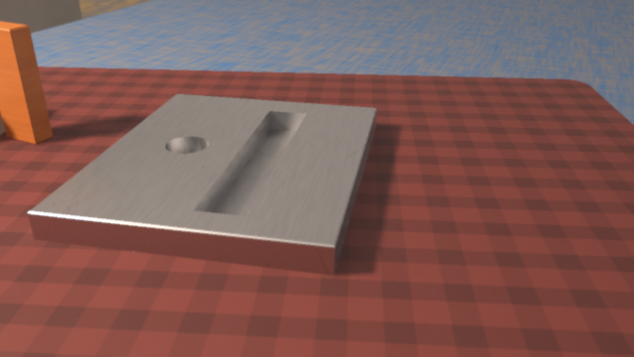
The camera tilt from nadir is 63 deg.
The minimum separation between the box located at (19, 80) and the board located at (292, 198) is 0.051 m.
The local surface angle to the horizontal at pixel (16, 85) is 90 deg.
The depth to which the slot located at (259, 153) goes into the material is 0.010 m.
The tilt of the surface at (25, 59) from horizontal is 90 deg.
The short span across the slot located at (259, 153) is 0.020 m.
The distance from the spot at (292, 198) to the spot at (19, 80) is 0.160 m.
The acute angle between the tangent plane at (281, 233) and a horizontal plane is 0 deg.
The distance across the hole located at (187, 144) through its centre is 0.020 m.
